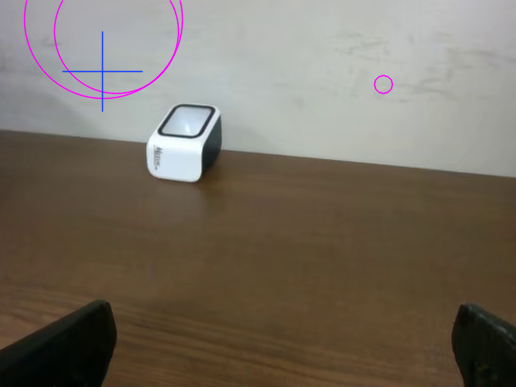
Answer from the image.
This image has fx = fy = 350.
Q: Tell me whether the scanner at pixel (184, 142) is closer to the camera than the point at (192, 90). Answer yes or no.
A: Yes
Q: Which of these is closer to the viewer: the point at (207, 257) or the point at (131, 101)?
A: point at (207, 257)
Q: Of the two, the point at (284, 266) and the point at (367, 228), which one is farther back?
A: point at (367, 228)
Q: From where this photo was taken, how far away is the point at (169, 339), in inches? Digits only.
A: 11.8
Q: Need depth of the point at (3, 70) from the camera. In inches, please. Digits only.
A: 27.6
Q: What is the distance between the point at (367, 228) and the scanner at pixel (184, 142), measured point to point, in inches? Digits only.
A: 11.5
